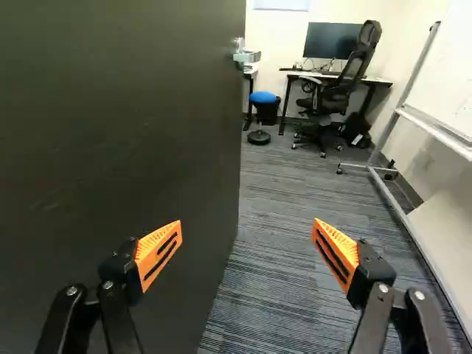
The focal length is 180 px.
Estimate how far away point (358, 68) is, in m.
1.669
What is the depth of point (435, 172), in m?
1.329
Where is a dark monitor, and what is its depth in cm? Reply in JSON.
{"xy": [328, 40], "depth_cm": 209.0}
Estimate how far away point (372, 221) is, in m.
1.344
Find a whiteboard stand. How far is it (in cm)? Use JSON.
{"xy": [443, 136], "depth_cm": 96.1}
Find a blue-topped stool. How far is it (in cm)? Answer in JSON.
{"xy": [266, 102], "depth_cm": 201.9}
